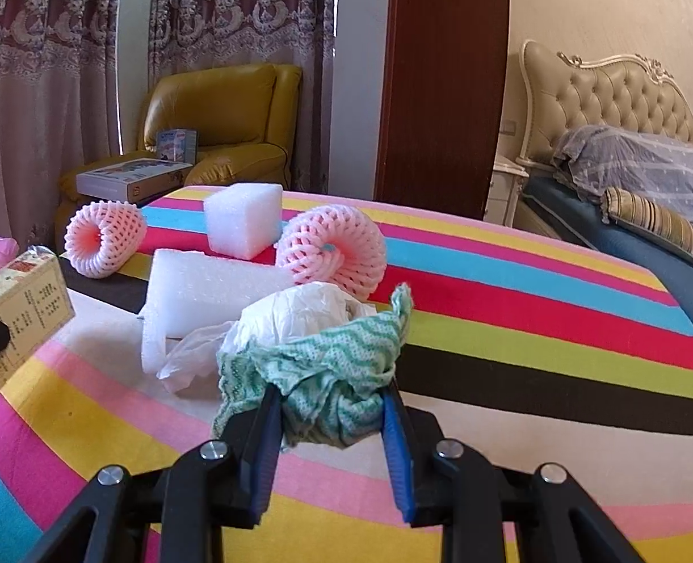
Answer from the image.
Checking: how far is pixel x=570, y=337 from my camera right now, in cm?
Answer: Roughly 24.8 cm
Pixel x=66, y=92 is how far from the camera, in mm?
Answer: Roughly 987 mm
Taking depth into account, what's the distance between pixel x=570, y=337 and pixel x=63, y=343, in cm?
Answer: Roughly 41.5 cm
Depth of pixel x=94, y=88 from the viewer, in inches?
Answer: Roughly 44.4 in
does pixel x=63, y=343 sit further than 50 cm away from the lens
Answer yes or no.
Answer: No
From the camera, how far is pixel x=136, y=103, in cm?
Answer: Roughly 146.3 cm
